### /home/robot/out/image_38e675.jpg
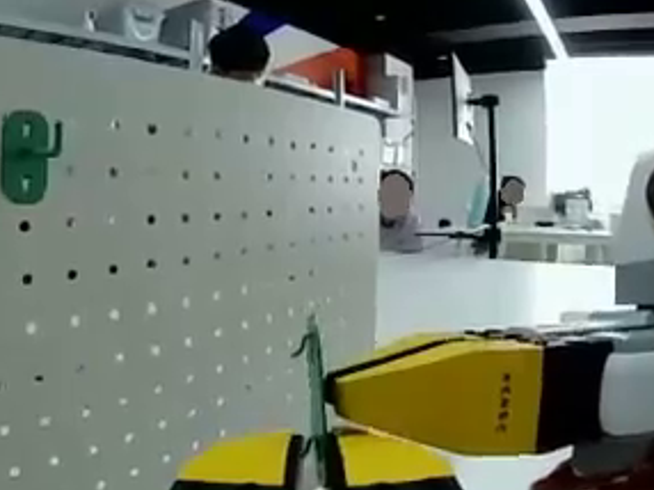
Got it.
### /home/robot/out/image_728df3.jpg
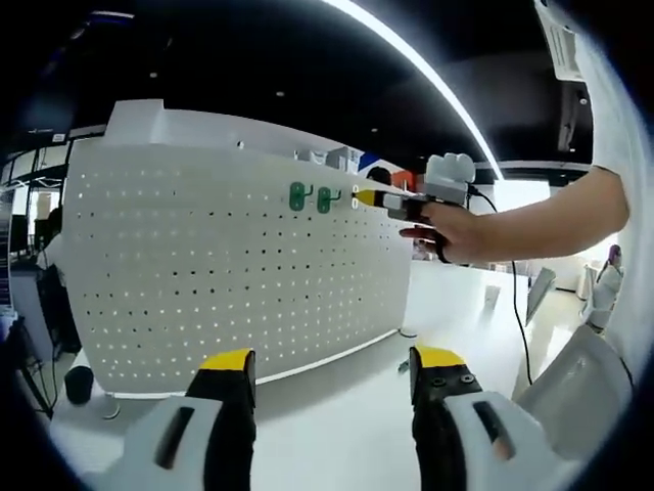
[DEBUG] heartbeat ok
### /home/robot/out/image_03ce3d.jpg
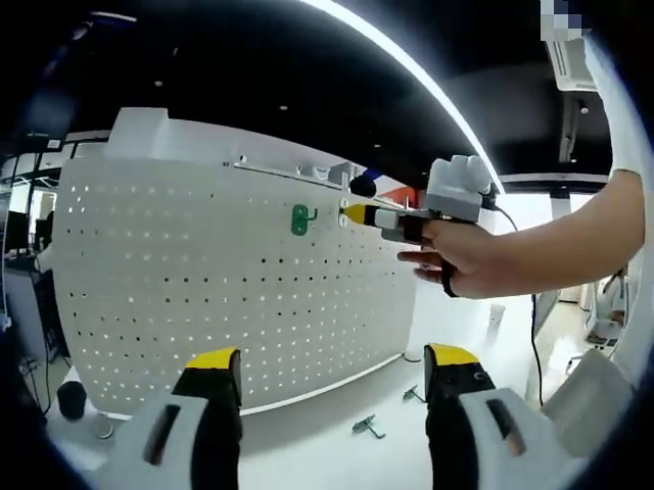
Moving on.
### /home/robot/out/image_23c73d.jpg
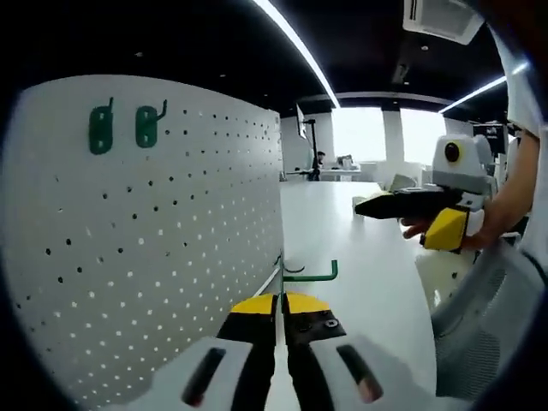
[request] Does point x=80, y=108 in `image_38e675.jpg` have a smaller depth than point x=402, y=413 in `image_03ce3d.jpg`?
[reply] yes
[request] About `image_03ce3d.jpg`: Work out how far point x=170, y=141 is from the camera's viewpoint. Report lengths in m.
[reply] 1.87
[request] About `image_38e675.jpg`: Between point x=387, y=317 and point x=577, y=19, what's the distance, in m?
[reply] 4.64
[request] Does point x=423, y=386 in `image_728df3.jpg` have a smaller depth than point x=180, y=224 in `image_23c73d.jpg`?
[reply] yes
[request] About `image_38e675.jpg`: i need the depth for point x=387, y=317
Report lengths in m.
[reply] 1.13
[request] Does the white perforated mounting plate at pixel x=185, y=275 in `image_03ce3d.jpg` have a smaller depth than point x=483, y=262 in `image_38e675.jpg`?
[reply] yes
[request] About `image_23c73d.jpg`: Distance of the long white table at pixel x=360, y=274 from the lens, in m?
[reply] 0.38
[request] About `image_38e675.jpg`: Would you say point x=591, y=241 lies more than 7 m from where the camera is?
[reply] no
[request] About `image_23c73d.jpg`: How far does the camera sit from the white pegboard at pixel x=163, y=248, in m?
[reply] 0.17
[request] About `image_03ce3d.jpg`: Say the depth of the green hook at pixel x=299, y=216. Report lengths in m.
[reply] 0.31
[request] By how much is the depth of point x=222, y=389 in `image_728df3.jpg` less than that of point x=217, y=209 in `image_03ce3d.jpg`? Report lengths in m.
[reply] 0.17
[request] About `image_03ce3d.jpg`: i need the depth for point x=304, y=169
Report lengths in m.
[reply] 2.99
